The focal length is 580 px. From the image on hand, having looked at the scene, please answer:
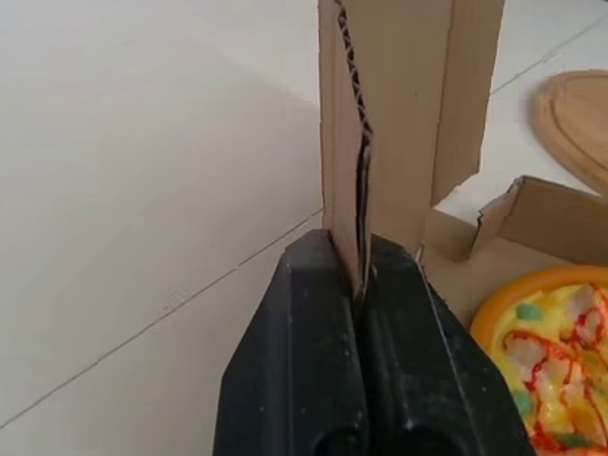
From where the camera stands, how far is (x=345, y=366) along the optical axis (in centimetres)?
6.3

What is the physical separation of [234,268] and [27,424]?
0.112 meters

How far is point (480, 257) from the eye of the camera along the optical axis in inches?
11.90

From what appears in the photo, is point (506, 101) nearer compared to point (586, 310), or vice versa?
point (586, 310)

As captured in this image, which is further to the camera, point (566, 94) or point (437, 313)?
point (566, 94)

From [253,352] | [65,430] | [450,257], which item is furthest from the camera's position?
[450,257]

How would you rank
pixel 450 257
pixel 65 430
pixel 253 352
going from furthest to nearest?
pixel 450 257 → pixel 65 430 → pixel 253 352

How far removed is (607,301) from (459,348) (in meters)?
0.231

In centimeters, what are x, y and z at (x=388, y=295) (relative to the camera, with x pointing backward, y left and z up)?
(-7.1, -1.0, -0.8)

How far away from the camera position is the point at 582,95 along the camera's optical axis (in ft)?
1.479

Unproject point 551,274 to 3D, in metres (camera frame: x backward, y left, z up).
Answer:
(-0.275, -0.117, -0.022)

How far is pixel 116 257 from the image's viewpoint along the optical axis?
0.912 ft

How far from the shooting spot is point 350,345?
6.5cm

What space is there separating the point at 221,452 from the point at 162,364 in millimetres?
192

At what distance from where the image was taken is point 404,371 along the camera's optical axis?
63 mm

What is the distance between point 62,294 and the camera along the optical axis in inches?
10.19

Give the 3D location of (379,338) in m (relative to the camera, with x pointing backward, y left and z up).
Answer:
(-0.067, -0.009, -0.013)

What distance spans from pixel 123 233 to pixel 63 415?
9.8 centimetres

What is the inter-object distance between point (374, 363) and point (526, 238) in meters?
0.266

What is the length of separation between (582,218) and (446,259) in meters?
0.070

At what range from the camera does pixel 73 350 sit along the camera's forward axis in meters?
0.240

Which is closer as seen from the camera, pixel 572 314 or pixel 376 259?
pixel 376 259

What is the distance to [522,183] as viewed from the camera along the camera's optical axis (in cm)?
29.0
